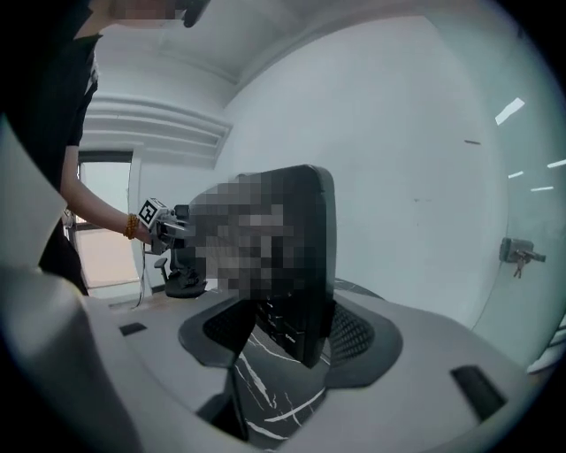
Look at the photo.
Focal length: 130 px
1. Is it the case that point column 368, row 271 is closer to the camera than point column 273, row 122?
Yes
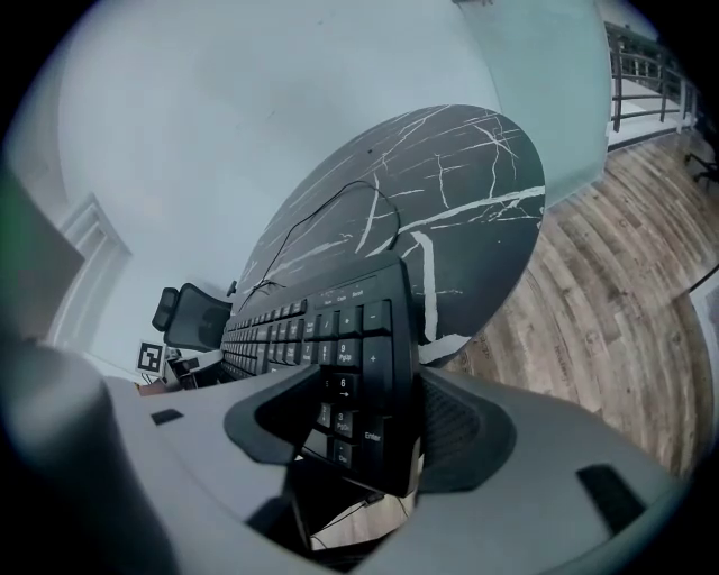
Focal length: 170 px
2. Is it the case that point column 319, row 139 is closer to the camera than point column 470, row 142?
No
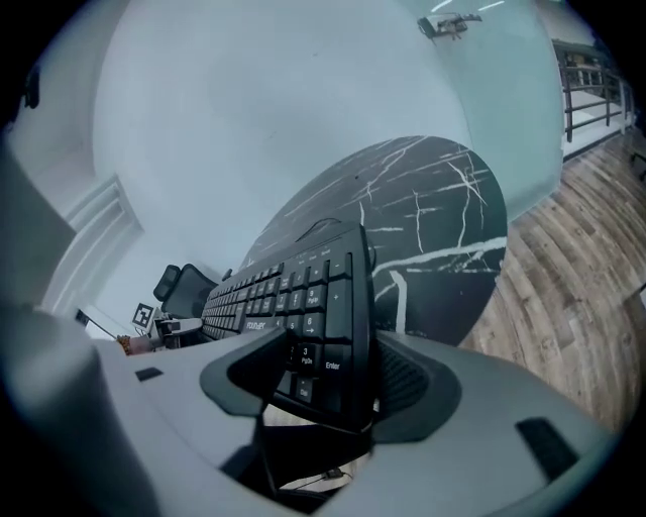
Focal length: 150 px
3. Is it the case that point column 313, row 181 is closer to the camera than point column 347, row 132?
No
